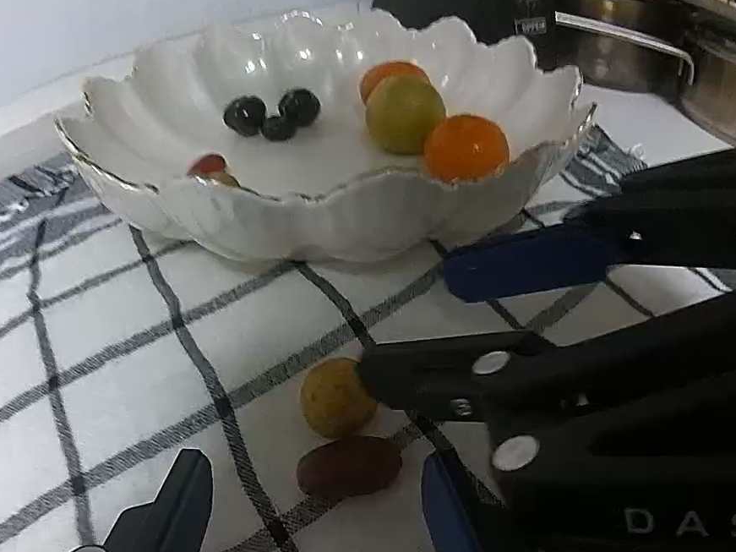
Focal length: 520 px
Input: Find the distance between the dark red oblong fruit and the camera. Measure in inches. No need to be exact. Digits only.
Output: 6
